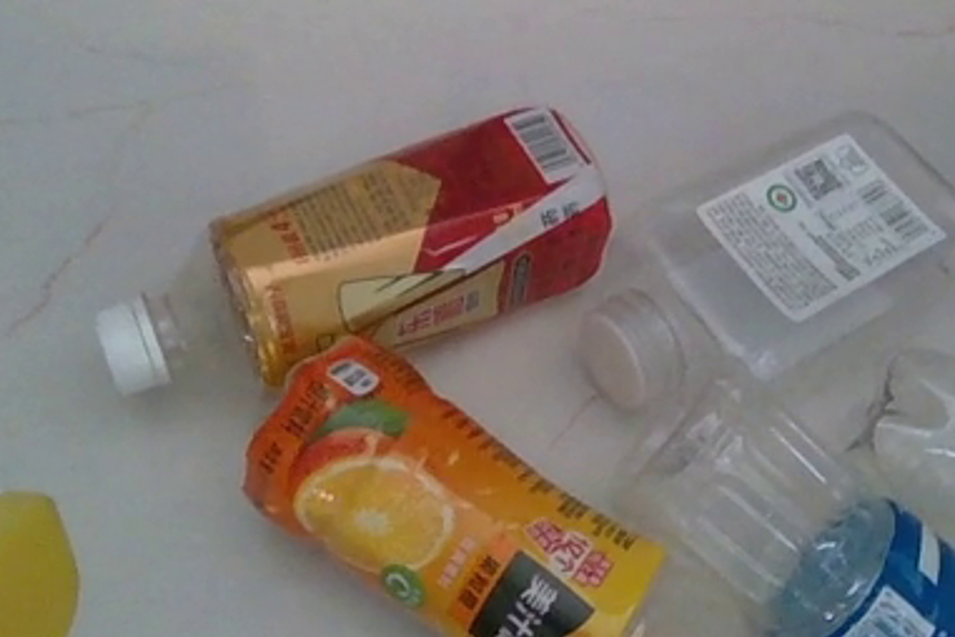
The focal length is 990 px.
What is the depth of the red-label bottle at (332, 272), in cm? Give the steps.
Actual size ≈ 17.9 cm
Edges: (105, 351), (600, 181)
Apparent size = √((600 - 105)² + (351 - 181)²) = 523 px
Depth = focal length · actual size / apparent size = 990 · 17.9 / 523 = 33.9 cm
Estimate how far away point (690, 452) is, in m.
0.300
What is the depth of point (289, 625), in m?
0.313
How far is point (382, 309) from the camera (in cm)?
33.8
